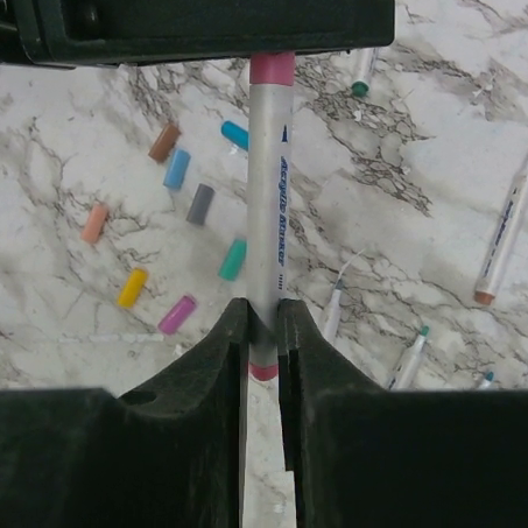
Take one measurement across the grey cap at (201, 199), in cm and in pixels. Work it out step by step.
True size ~ 3.1 cm
Endpoints: (194, 224), (206, 185)
Size in the image = sqrt((206 - 194)**2 + (224 - 185)**2) = 41 px
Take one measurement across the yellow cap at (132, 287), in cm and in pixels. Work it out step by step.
True size ~ 3.2 cm
Endpoints: (123, 307), (141, 269)
Size in the image = sqrt((141 - 123)**2 + (307 - 269)**2) = 42 px
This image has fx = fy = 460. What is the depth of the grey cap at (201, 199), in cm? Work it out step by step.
Depth = focal length * true size / size in the image = 460 * 3.1 / 41 = 34.8 cm
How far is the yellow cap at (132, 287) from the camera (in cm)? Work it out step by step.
Depth = focal length * true size / size in the image = 460 * 3.2 / 42 = 35.0 cm
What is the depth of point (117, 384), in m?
0.354
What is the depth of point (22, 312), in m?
0.376
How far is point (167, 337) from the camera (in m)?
0.350
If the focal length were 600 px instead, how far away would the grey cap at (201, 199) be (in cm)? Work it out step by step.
Depth = focal length * true size / size in the image = 600 * 3.1 / 41 = 45.4 cm
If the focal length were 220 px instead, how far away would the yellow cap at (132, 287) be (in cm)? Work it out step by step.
Depth = focal length * true size / size in the image = 220 * 3.2 / 42 = 16.8 cm
